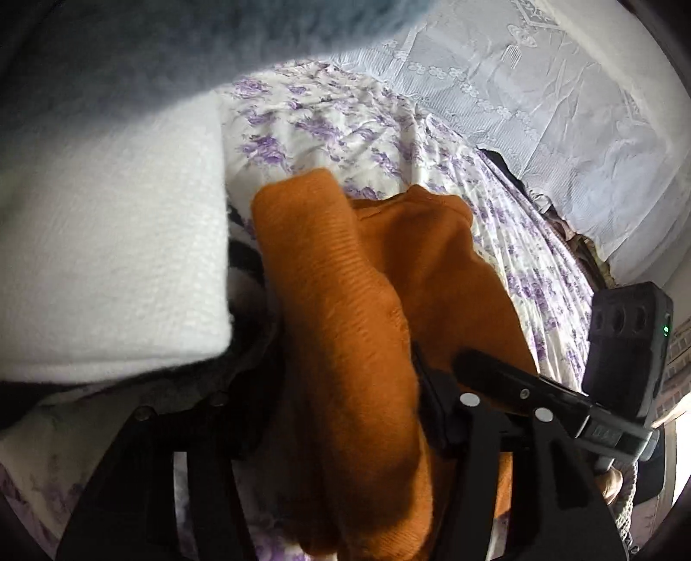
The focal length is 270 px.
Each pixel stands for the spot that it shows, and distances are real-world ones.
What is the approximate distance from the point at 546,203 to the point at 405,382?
3.001ft

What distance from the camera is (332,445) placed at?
7.5 centimetres

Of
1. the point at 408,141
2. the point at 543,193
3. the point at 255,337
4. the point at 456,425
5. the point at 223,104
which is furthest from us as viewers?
the point at 543,193

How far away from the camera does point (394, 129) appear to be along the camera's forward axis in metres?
0.399

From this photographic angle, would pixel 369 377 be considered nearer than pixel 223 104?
Yes

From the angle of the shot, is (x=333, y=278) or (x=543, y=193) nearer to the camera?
(x=333, y=278)

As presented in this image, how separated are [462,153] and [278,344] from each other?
0.582 m

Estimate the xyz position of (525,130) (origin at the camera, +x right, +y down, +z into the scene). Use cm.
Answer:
(55.8, -46.3, 55.6)

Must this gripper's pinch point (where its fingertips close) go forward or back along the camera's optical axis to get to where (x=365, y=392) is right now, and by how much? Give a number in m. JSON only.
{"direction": "back", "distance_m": 0.054}

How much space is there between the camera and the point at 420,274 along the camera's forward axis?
0.150m

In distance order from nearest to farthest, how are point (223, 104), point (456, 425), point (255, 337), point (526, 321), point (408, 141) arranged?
point (456, 425) < point (255, 337) < point (223, 104) < point (526, 321) < point (408, 141)

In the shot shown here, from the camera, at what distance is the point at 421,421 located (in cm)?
7.9

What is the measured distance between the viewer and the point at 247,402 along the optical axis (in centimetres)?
7.5

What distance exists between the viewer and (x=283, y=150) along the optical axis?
0.704ft

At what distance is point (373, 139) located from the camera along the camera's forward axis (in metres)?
0.324

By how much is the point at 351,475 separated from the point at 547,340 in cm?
35.7

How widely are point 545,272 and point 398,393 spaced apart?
0.545 m

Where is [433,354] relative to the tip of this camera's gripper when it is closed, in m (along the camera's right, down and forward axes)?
(0.051, 0.004, 0.006)

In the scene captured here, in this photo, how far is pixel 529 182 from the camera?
648 millimetres

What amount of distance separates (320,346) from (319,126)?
0.286 metres

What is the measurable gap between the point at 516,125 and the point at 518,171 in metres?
0.155

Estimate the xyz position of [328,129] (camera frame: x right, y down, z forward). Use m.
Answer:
(-0.016, -0.185, 0.281)

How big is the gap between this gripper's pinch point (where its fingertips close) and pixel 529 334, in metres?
0.270

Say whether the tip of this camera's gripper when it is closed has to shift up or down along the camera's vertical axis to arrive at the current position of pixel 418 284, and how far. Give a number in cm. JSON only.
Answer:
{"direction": "up", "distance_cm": 3.4}

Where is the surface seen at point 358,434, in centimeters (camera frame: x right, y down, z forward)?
(0.5, 4.7, 7.2)

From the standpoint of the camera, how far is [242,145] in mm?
193

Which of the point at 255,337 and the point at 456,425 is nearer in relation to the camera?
the point at 456,425
